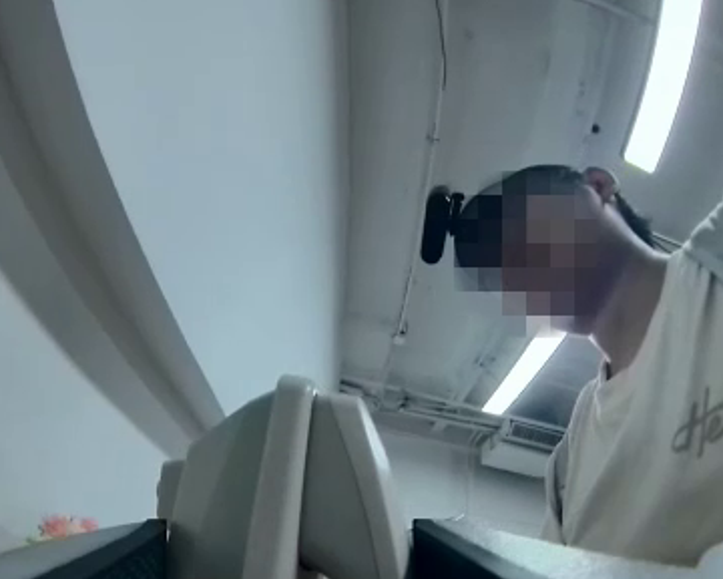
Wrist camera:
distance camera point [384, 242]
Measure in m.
Approximately 2.228 meters.
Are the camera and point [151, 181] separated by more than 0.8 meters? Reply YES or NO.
NO
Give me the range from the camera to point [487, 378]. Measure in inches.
Maybe 112.1 inches.
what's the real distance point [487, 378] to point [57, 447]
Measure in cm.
Estimated: 314.6 centimeters.
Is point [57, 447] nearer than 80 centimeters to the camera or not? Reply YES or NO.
YES
